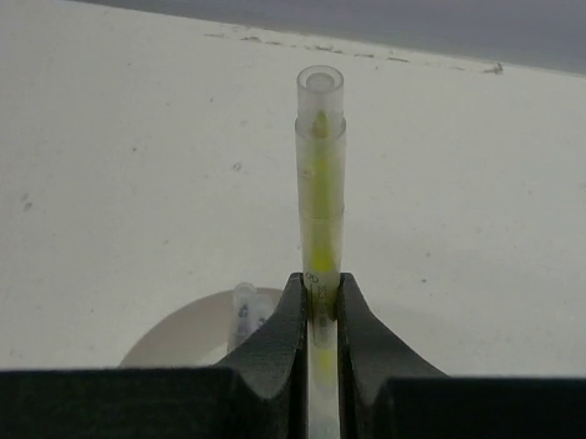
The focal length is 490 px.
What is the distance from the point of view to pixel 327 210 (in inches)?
4.30

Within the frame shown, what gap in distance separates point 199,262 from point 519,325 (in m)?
0.231

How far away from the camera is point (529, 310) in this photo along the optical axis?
316 millimetres

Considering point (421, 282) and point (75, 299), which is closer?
point (421, 282)

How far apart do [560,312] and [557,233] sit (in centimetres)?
5.9

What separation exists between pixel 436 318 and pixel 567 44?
0.930 ft

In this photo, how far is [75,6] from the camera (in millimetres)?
559

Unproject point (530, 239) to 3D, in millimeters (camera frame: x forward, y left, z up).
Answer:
(339, -170, -14)

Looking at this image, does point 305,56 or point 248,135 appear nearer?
point 248,135

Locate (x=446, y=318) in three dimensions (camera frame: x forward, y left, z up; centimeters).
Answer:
(32.3, -10.3, -6.6)

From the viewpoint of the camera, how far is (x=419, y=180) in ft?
1.239

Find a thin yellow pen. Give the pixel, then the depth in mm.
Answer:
(321,185), 104 mm

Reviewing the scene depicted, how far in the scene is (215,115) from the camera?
0.445 m

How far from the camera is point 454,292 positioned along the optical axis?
330 mm

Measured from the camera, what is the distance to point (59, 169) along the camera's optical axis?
0.444 m

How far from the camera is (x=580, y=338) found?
0.989ft

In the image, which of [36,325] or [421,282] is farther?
[36,325]

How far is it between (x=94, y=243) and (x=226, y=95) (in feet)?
0.567
